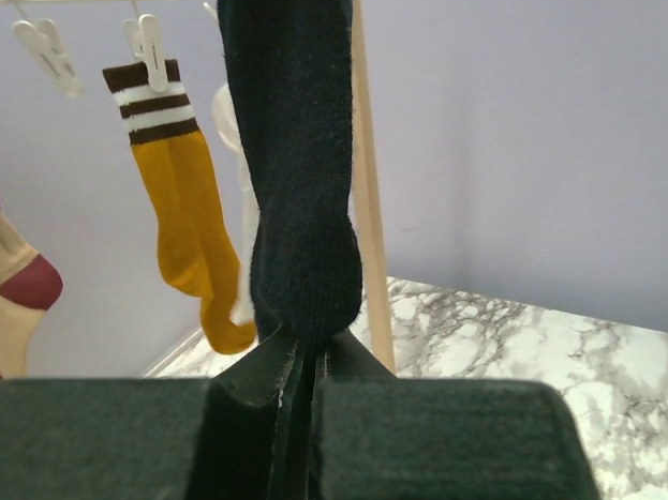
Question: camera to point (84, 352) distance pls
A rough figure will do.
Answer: Roughly 54 centimeters.

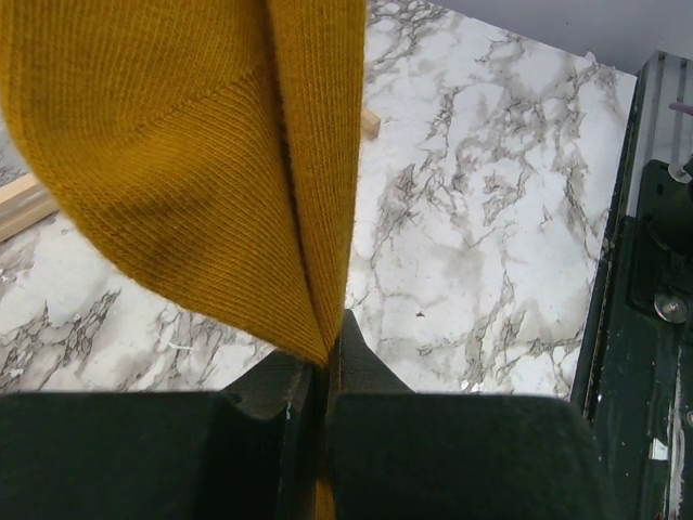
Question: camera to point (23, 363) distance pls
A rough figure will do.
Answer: Roughly 33 centimeters.

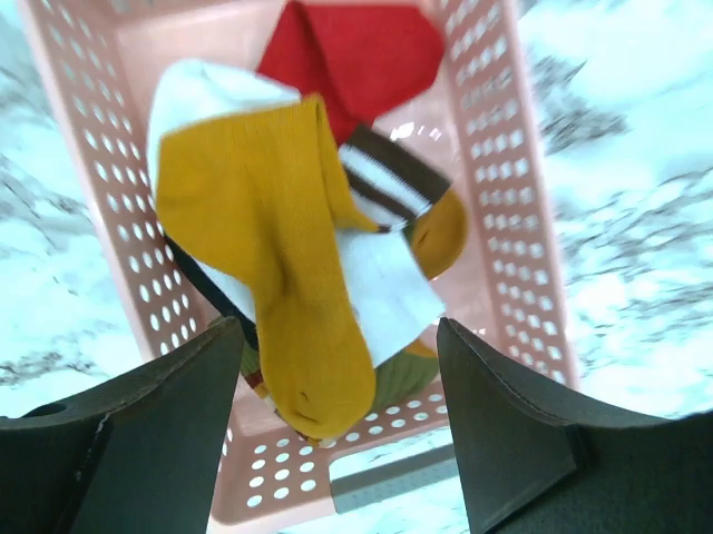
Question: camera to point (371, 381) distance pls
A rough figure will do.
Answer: Roughly 23 centimeters.

